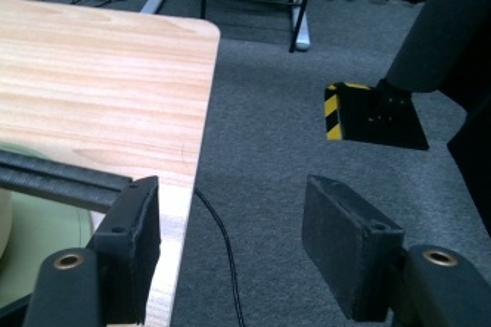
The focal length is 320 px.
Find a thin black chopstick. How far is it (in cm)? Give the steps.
Position in the image: (75, 186)
Endpoints: (4, 188), (12, 152)
Apparent span = sqrt((12 - 4)**2 + (188 - 152)**2) = 37 px
Actual span ~ 1.2 cm
Depth = focal length * actual span / apparent span = 320 * 1.2 / 37 = 10.4 cm
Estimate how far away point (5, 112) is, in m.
0.227
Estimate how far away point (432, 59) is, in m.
0.956
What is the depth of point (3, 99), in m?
0.236
